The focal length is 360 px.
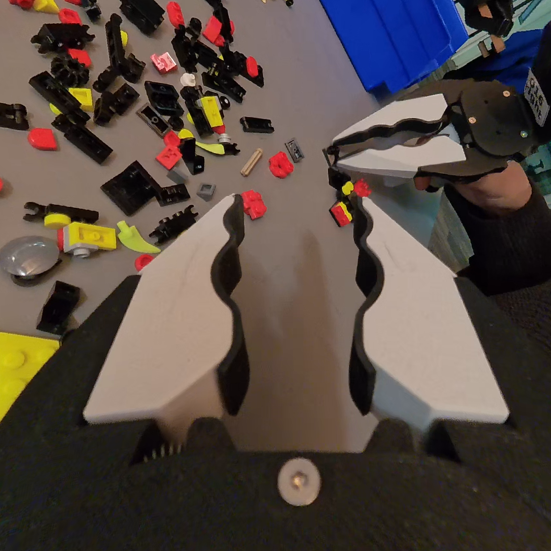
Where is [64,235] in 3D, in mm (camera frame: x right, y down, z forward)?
(-74, -15, 134)

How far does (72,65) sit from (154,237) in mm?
78

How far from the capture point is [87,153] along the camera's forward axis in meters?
0.148

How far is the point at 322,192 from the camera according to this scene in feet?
0.893

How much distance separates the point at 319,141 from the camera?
289mm

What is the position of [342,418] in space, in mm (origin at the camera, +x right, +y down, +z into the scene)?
(42, 84, 223)

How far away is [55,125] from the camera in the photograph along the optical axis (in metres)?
0.141

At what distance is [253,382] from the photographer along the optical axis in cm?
18.4

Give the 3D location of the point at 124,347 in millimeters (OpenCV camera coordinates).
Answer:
(-30, 14, 79)

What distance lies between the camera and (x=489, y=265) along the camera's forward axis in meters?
0.388

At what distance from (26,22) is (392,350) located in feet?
0.610

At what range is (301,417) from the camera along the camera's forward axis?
20.0 centimetres

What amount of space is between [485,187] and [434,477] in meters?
0.340

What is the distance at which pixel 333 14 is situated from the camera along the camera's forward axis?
1.199 ft

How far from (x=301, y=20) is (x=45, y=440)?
0.382 m

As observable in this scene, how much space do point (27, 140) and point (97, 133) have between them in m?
0.027

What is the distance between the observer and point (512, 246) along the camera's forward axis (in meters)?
0.364

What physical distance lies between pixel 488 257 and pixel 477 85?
0.191 meters
